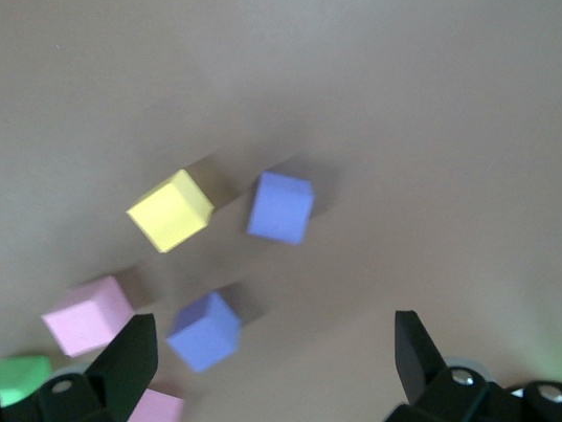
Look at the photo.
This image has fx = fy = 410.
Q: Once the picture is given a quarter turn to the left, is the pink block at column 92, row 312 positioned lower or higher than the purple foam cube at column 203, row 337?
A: lower
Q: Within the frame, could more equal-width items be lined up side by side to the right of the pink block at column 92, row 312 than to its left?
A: yes
